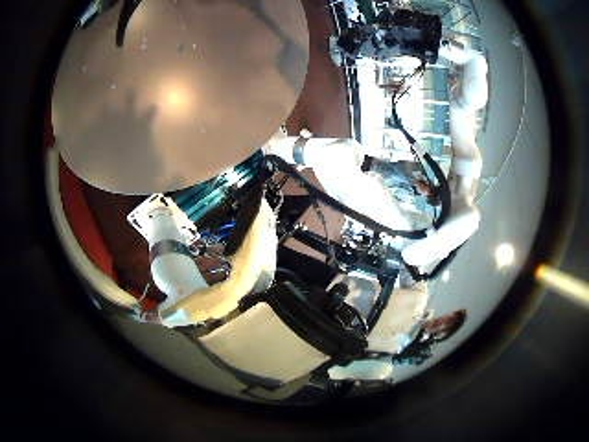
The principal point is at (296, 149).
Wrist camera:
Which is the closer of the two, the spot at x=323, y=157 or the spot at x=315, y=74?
The spot at x=323, y=157
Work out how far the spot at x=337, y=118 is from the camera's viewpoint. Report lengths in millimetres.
About 2618 mm
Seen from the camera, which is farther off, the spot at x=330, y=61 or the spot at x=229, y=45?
The spot at x=330, y=61
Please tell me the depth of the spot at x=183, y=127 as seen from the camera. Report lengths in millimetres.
About 229 mm
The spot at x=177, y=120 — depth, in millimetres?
About 218 mm
